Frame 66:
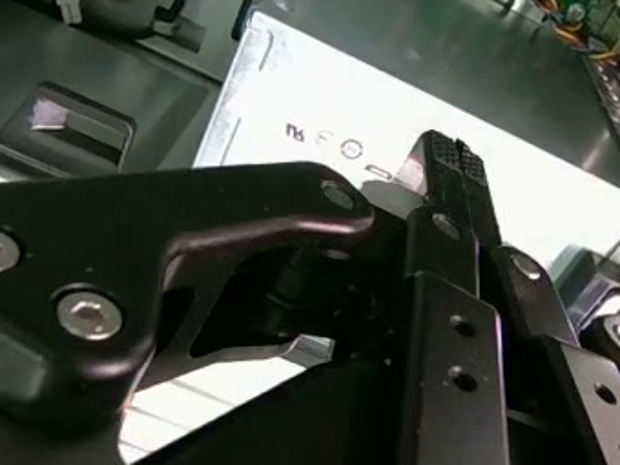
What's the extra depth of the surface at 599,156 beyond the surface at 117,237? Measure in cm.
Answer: 13.6 cm
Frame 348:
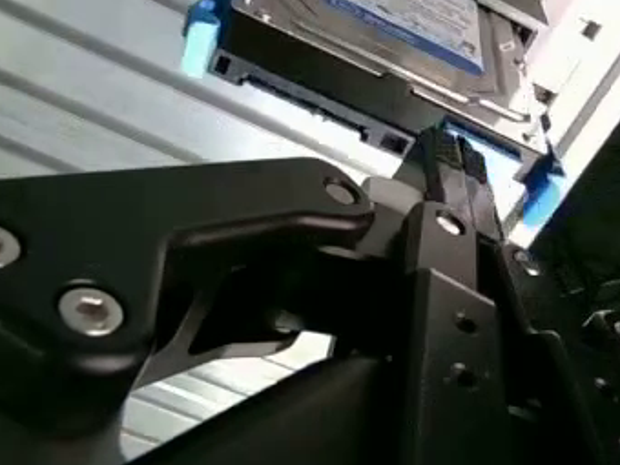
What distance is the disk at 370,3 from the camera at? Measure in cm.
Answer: 24.1 cm
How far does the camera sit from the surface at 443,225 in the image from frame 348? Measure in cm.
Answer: 12.1 cm
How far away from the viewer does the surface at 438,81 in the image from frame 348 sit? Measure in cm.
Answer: 21.3 cm
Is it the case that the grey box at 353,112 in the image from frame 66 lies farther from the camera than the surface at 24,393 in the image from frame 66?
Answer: yes
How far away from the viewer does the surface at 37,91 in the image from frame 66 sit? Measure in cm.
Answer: 22.5 cm
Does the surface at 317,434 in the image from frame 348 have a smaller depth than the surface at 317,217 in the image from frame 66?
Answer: yes
